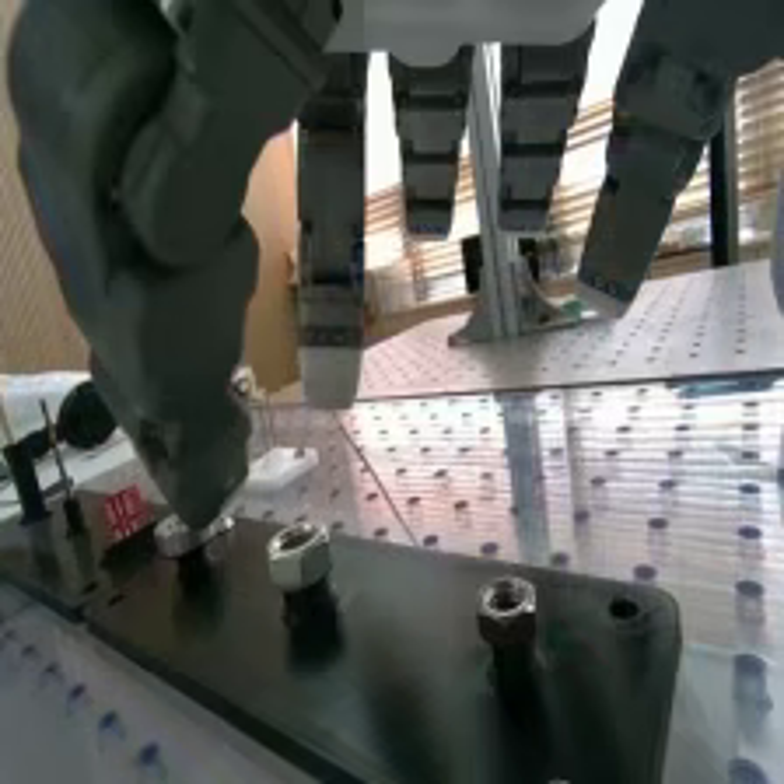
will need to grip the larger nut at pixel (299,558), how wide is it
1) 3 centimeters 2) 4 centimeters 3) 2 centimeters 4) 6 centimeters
3
